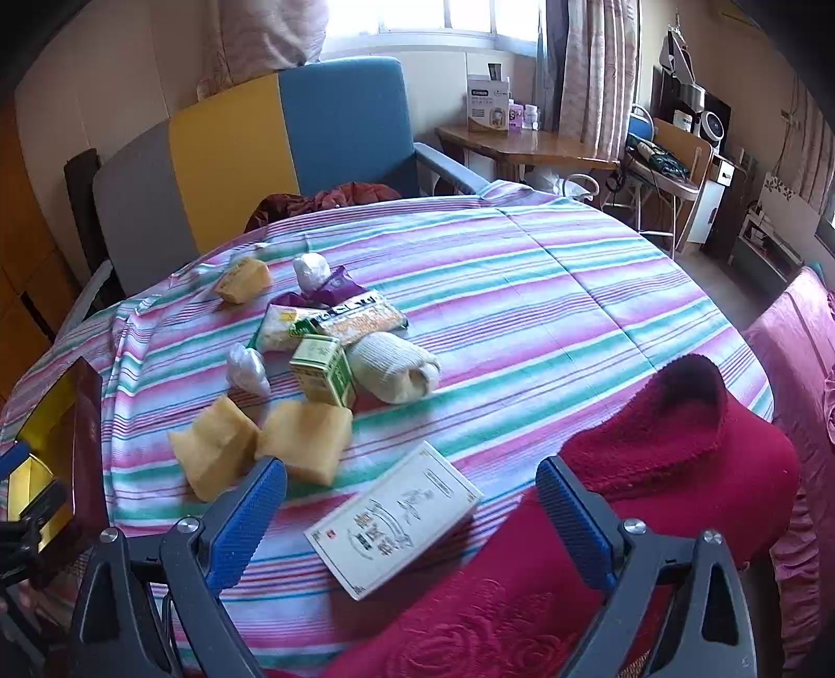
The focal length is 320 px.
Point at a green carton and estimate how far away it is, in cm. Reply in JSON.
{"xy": [321, 370], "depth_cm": 21.9}
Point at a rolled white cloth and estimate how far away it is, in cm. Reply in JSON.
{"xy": [394, 367], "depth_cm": 25.1}
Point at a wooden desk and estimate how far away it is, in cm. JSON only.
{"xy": [522, 140], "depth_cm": 86.2}
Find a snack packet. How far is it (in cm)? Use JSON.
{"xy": [340, 318], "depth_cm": 28.6}
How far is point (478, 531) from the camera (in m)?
0.200
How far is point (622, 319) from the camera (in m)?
0.327
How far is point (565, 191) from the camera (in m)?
0.828
